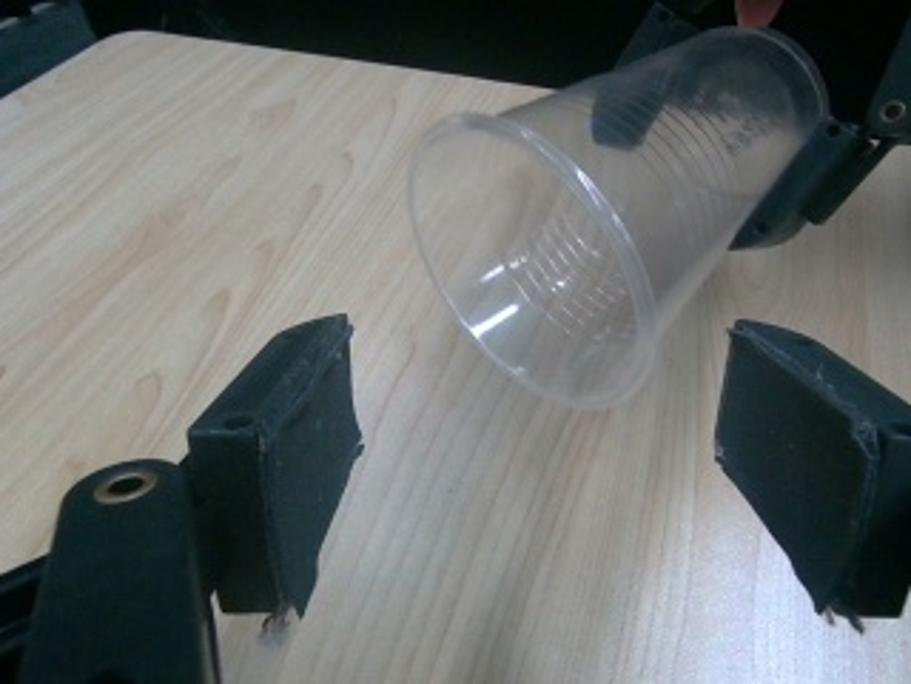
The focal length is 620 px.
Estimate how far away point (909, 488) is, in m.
0.069
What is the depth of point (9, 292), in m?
0.283
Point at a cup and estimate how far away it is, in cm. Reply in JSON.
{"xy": [641, 172], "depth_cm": 11.5}
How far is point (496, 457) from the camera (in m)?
0.221
